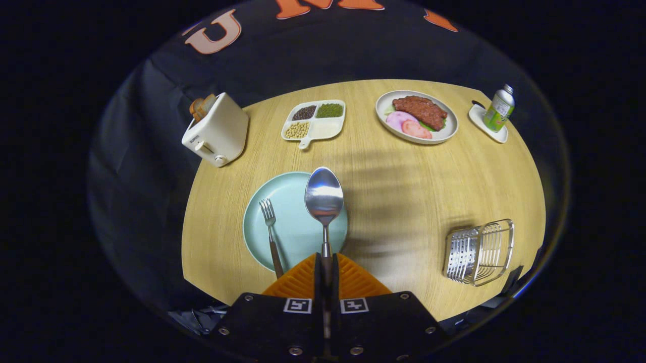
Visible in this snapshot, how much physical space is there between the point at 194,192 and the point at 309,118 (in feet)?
1.562

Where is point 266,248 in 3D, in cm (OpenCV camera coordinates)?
(-11.9, 13.4, 28.6)

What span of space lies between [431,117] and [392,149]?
5.72 inches

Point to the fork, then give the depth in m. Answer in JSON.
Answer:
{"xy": [270, 237], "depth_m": 0.292}

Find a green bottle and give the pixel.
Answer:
[498, 108]

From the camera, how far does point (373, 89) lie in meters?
0.427

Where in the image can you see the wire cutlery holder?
(479, 251)

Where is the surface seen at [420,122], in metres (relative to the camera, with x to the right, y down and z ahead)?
(0.218, -0.178, 0.316)

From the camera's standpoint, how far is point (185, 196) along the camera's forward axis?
68.9 cm

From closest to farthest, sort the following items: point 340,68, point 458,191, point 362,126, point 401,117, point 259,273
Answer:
1. point 458,191
2. point 259,273
3. point 401,117
4. point 362,126
5. point 340,68

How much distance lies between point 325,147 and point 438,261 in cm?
35.8

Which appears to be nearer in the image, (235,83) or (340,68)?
(340,68)

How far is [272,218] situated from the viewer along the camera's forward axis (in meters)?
0.314

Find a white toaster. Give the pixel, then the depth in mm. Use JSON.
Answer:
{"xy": [217, 132], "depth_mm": 324}

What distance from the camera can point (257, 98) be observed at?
632 mm

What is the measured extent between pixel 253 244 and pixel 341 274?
9.64 inches

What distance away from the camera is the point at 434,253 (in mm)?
223

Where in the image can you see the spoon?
(324, 199)

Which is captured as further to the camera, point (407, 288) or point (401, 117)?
point (401, 117)

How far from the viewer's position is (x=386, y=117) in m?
0.345

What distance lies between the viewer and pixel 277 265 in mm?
242

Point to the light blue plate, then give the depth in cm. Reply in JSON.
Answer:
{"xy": [290, 227], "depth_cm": 30.3}

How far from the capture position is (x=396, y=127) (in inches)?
12.65
